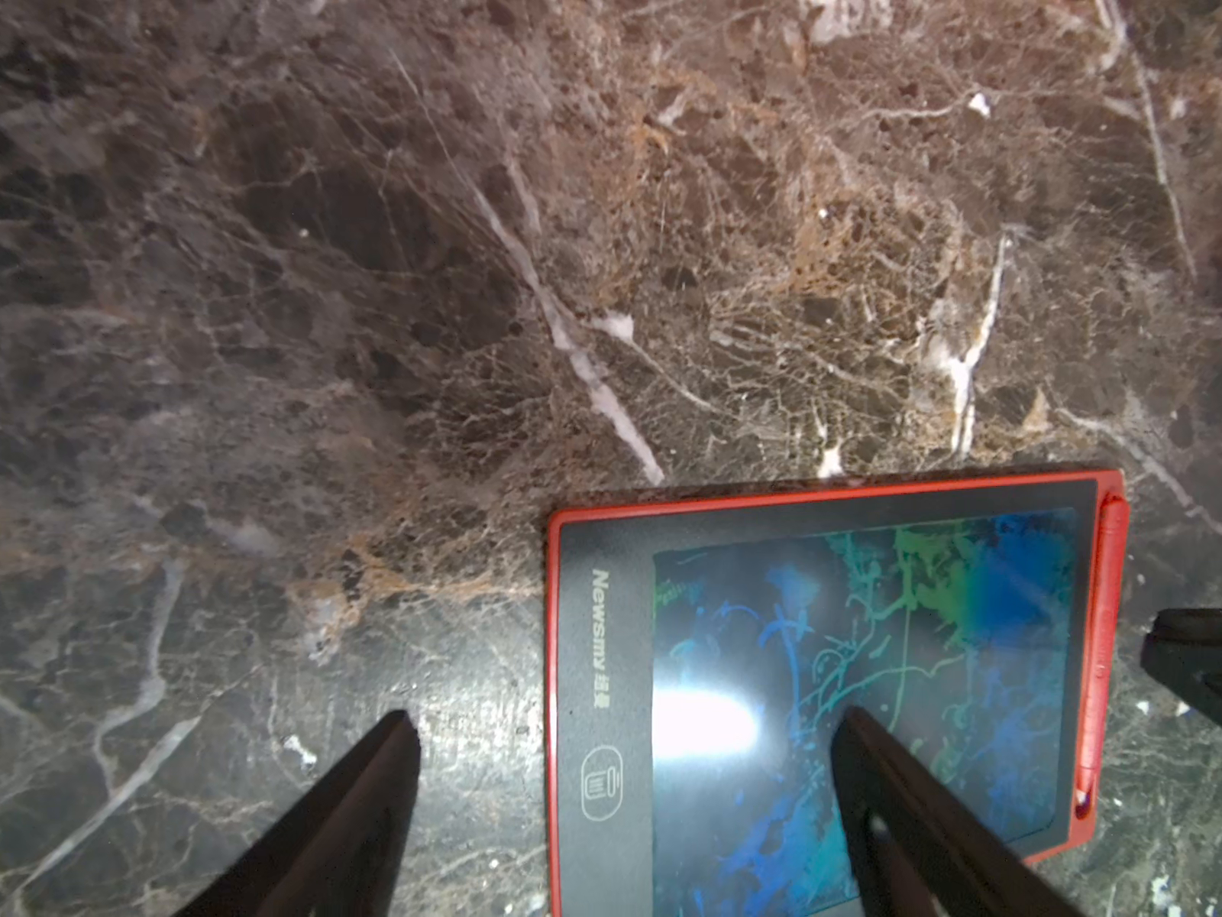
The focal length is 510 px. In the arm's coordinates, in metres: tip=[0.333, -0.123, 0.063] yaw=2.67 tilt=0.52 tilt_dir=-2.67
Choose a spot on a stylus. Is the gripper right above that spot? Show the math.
Stylus: at (1107, 635)
Going straight down, the gripper lands at: (573, 643)
Error right in the picture ≈ 0.209 m
Error up in the picture ≈ -0.022 m
Picture right, in the arm's axes = (cos(yaw), sin(yaw)) = (cos(2.67), sin(2.67)) = (-0.891, 0.454)
Picture up, in the arm's axes = (-sin(yaw), cos(yaw)) = (-0.454, -0.891)
Move = error right × picture right + error up × picture up = 0.209 × (-0.891, 0.454) + (-0.022) × (-0.454, -0.891) = (-0.176, 0.114) m
Goal = tip + move = (0.333, -0.123) + (-0.176, 0.114) = (0.157, -0.009) m
Distance to move = √((-0.176)² + 0.114²) = 0.210 m
Lined up (within 0.02 m)? 0.210 ≥ 0.02, so no
